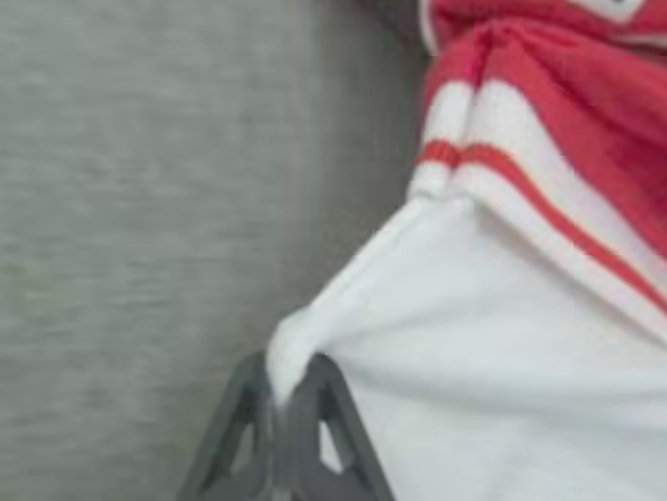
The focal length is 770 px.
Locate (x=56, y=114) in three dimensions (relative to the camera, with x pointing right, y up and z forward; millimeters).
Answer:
(-41, 20, 109)

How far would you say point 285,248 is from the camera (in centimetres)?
11.9

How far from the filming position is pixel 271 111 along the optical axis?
0.418 feet

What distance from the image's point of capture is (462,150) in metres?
0.113

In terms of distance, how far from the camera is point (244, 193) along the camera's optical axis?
0.119 meters

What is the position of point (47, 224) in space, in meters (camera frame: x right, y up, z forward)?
(-0.040, 0.004, 0.102)

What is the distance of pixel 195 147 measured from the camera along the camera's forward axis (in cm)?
11.8

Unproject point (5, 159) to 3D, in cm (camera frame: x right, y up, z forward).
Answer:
(-4.6, 1.3, 10.3)

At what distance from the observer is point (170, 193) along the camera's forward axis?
0.113 metres

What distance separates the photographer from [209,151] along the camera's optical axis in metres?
0.119

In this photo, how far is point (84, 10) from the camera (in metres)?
0.118

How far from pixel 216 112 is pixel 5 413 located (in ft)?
0.187

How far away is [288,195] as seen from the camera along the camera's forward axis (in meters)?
0.123
